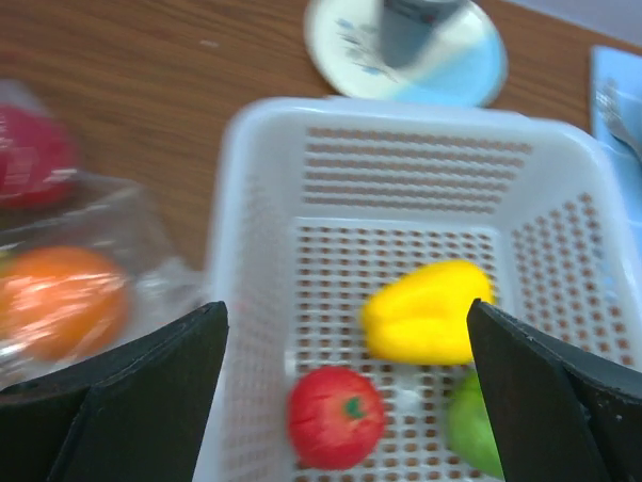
- Which horizontal direction does the red fruit at <335, 419> take toward the orange fruit at <65, 304> in this image, right or left?
- left
- Would the fingertips end up short of the orange fruit at <65, 304> if the gripper moved forward exactly 2in?
- yep
- Where is the orange fruit at <65, 304> vertically in the frame compared to the red fruit at <335, 419>, up or down?
- up
